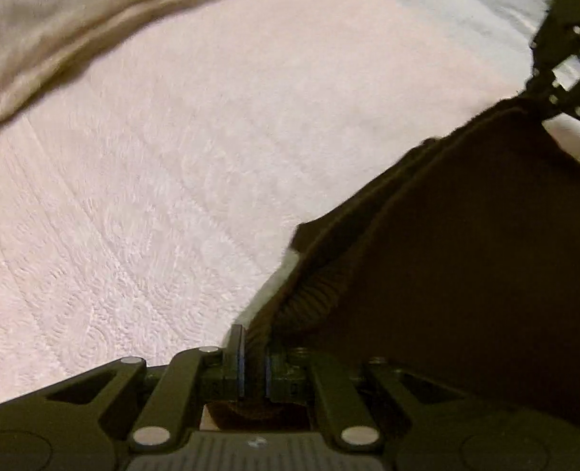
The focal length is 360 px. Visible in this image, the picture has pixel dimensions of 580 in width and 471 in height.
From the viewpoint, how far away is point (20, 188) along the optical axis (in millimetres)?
221

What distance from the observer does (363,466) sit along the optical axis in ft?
0.17

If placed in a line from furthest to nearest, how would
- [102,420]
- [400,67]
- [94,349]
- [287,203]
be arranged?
[400,67] > [287,203] > [94,349] > [102,420]

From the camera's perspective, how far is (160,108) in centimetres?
26.6

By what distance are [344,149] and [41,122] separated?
0.26 metres

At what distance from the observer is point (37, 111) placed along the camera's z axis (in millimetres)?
254

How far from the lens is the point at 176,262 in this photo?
215 millimetres

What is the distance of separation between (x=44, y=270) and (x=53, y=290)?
0.059 feet

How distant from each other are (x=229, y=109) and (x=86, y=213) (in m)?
0.14

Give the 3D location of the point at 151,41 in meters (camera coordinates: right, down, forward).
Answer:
(-0.135, -0.199, 0.301)

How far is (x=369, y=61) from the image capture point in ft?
1.06

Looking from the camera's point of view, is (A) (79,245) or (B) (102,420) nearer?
(B) (102,420)

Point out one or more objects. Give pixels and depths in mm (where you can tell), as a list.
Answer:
- dark brown knit garment (481, 242)
- pale pink bed cover (147, 194): 232 mm

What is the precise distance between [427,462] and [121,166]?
25.7 cm

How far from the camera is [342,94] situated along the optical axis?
0.29 m

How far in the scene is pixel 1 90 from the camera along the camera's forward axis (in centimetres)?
23.1

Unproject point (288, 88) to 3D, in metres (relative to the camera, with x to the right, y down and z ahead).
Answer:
(0.000, -0.127, 0.289)

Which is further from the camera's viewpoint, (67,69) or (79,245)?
(67,69)
